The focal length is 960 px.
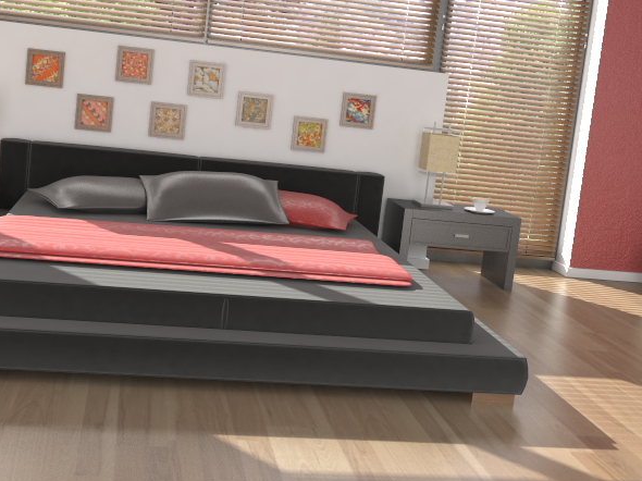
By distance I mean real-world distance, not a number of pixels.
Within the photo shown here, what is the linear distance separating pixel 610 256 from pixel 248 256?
326 centimetres

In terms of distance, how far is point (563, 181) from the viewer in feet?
20.7

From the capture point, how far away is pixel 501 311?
16.5ft

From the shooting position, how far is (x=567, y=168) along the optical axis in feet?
20.8

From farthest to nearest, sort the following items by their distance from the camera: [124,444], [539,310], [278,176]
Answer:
[278,176] → [539,310] → [124,444]

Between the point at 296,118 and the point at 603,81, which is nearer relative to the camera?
the point at 296,118

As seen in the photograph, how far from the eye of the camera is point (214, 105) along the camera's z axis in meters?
5.54

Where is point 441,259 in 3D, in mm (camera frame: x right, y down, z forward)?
(784, 123, 6298)

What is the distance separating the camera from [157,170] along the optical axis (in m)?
5.37

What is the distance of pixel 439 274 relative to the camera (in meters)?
5.82

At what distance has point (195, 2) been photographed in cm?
570

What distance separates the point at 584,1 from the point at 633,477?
393cm

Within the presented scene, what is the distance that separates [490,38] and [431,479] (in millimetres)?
3920

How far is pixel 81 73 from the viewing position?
5.38 meters

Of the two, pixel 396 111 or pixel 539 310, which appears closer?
pixel 539 310

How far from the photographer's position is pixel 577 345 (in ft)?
14.8

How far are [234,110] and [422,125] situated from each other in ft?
3.73

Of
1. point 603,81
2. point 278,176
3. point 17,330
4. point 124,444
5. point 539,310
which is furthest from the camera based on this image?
point 603,81

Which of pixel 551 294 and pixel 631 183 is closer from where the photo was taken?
pixel 551 294

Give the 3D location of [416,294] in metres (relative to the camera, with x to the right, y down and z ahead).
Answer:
(0.37, 0.21, 3.77)

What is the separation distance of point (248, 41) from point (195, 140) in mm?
718

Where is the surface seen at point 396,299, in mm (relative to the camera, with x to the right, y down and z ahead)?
(284, 221, 3632)

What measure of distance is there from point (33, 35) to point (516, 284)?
314 cm
